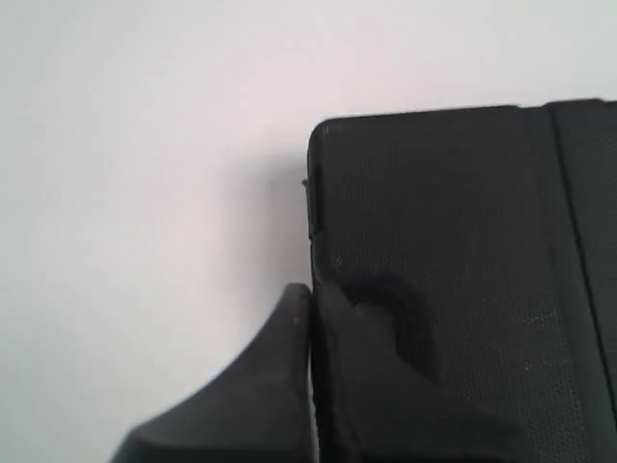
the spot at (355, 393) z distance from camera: 7 cm.
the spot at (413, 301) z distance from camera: 20 cm.
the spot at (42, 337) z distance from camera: 27 cm.
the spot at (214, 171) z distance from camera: 29 cm.
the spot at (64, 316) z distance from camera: 27 cm.
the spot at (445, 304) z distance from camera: 20 cm.
